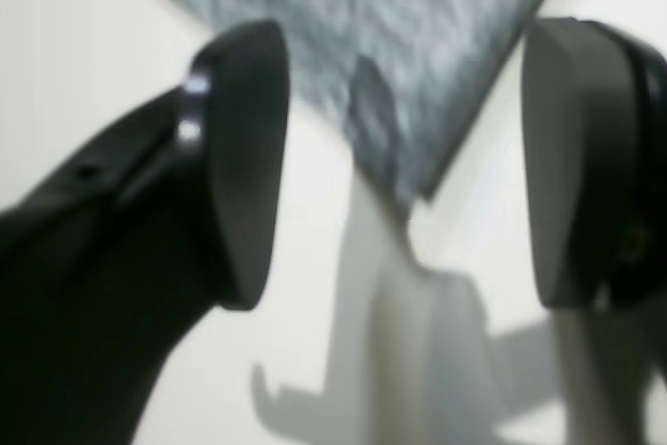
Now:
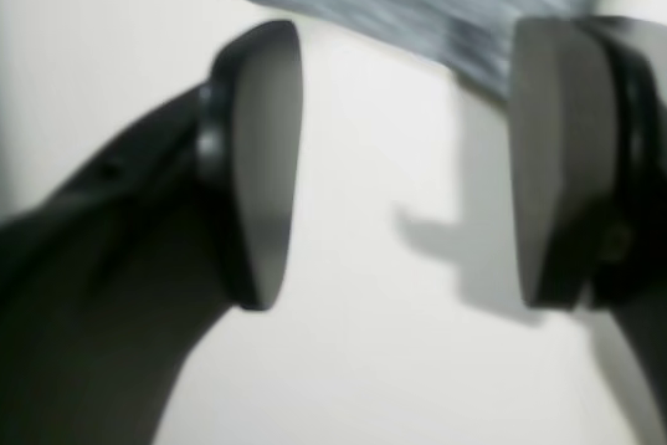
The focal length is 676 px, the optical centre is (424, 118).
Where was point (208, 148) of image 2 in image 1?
on the gripper
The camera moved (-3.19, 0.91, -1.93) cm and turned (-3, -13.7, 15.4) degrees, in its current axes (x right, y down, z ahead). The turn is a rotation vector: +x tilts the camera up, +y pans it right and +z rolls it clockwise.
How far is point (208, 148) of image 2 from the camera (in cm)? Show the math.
In image 1: it moves with the camera, so can't triangulate
Estimated depth ≈ 8.6 cm
